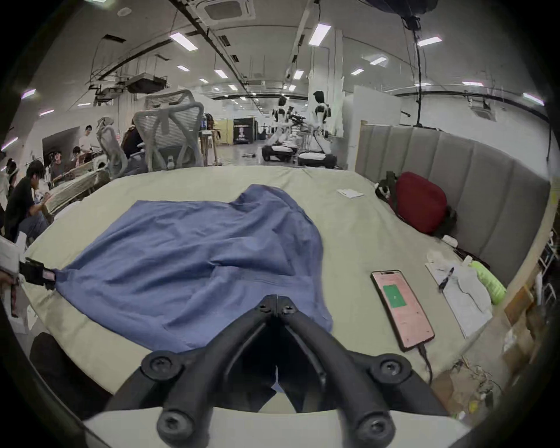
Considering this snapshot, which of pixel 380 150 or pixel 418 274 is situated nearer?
pixel 418 274

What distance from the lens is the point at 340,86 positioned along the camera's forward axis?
8.653 ft

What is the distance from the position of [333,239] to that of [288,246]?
12.3 cm

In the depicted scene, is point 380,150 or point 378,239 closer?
point 378,239

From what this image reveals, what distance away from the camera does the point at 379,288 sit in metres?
0.244

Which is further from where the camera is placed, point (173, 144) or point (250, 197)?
point (173, 144)

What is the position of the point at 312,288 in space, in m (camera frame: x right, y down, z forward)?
(0.051, 0.100, 0.245)

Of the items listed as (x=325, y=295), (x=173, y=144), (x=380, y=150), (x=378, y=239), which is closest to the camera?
(x=325, y=295)

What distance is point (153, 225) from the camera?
36.7 centimetres

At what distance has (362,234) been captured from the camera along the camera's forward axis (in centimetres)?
39.5

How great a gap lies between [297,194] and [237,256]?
0.387 meters

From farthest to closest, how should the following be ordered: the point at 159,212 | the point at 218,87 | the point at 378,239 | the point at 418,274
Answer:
the point at 218,87 → the point at 159,212 → the point at 378,239 → the point at 418,274

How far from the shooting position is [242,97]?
572.6cm

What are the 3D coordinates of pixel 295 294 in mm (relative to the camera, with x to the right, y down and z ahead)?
(23, 104, 232)

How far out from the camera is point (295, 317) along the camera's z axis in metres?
0.080

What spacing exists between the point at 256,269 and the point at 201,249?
0.361 ft

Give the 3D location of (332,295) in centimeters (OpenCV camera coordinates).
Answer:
(8.5, 11.4, 24.4)

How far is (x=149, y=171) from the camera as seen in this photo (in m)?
1.029

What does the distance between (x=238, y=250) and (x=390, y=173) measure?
0.597 meters

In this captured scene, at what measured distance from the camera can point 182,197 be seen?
0.551 metres

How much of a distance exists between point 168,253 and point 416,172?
33.34 inches

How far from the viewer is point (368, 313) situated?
0.210 meters

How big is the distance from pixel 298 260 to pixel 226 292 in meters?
0.137
